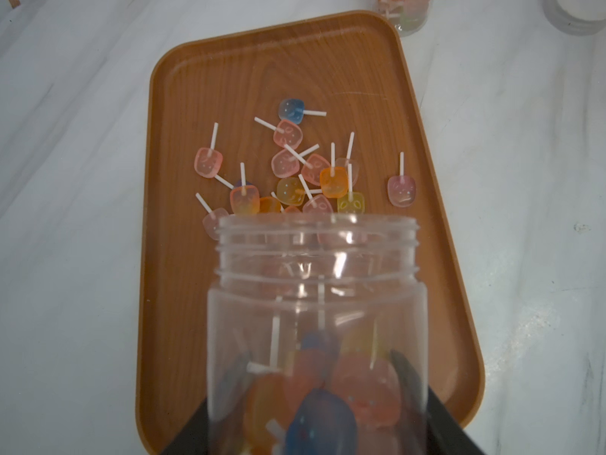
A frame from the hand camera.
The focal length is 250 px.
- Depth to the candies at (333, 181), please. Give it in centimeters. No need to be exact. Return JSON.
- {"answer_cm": 19}
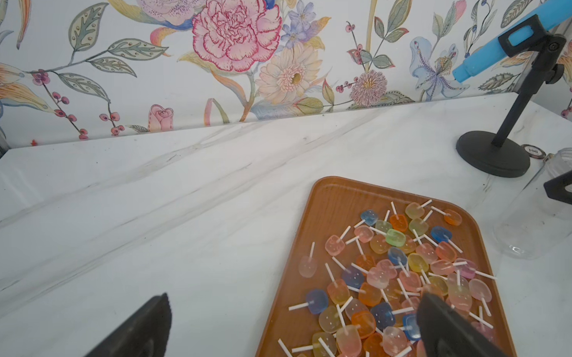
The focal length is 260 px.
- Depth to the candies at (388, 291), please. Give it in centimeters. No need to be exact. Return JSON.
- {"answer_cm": 28}
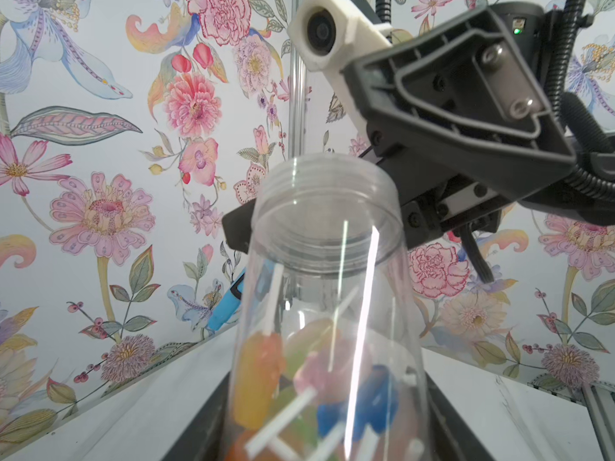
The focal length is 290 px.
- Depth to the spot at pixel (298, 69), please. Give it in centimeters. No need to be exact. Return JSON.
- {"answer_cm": 84}
